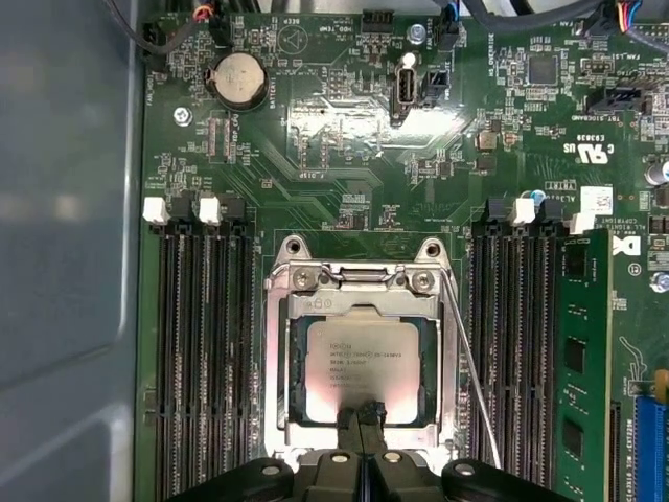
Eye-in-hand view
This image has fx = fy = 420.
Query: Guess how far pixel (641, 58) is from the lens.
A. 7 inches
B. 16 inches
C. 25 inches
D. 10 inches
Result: A
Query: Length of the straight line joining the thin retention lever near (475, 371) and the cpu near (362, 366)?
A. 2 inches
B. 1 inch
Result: A
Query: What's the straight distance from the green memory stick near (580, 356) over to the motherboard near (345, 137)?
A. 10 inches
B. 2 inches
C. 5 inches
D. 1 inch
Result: C
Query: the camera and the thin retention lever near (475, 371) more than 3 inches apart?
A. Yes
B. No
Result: A
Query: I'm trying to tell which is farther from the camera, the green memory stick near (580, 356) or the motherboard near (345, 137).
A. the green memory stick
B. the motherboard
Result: B
